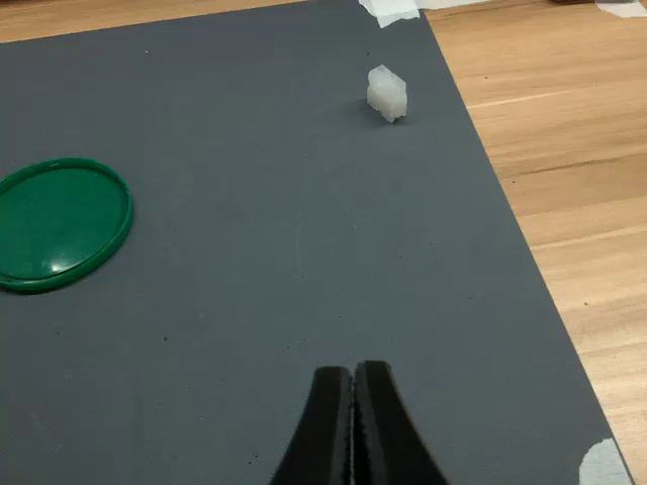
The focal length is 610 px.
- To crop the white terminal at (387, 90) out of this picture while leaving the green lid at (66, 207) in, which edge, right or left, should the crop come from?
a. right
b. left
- a. right
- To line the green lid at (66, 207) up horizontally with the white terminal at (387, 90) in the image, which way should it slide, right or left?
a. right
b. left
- a. right
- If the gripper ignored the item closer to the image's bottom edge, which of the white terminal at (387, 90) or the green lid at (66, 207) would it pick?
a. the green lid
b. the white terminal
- b. the white terminal
